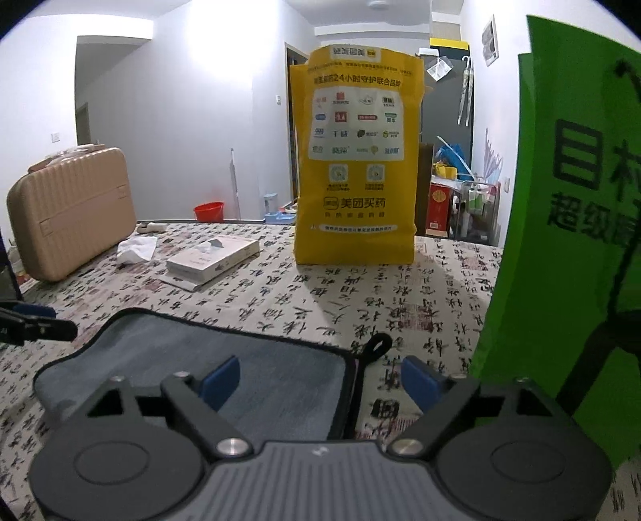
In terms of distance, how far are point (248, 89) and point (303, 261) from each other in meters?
2.60

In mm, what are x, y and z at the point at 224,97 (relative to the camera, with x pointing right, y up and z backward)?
(-932, 1821, -2302)

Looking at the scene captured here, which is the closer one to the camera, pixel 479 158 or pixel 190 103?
pixel 479 158

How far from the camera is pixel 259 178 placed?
106.81 inches

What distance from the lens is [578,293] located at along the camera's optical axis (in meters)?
0.11

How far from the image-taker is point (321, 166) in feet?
1.14

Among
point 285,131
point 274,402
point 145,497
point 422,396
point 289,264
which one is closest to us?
point 145,497

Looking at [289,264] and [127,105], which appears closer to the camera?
[289,264]

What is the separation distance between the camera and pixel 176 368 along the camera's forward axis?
0.24 metres

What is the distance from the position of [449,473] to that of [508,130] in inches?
74.56

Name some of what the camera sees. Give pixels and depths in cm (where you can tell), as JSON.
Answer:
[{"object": "yellow paper bag", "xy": [355, 160], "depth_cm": 33.7}, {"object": "tan suitcase", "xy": [72, 209], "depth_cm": 42.4}, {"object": "green bag", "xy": [568, 224], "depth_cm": 10.3}, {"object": "towel", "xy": [240, 360]}]

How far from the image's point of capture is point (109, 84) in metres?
2.40

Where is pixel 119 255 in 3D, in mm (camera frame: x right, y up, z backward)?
(-383, 62, -463)

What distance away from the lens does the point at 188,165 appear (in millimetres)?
2732

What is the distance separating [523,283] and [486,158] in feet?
7.44

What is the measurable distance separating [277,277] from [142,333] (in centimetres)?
19.9

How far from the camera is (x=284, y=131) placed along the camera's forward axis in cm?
303.3

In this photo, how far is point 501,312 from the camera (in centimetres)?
14.7
